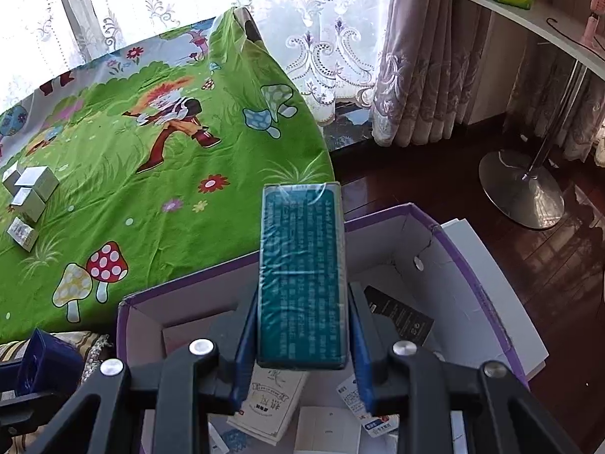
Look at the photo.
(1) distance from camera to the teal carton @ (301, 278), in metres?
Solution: 0.102 metres
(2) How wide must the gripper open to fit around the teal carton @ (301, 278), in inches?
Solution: 1.2 inches
